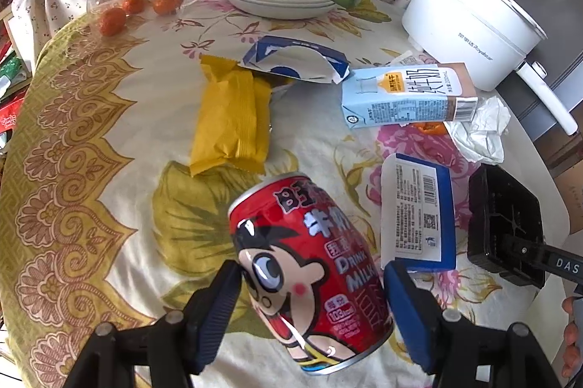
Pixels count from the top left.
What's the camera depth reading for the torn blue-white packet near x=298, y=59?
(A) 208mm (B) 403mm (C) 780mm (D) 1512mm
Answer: (A) 208mm
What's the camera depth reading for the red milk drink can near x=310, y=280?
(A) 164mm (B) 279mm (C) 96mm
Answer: (C) 96mm
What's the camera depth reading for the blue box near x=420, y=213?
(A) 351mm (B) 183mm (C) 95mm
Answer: (B) 183mm
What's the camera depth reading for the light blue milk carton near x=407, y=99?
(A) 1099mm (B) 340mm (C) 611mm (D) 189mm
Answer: (D) 189mm
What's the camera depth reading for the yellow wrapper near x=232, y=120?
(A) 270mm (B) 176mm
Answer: (B) 176mm
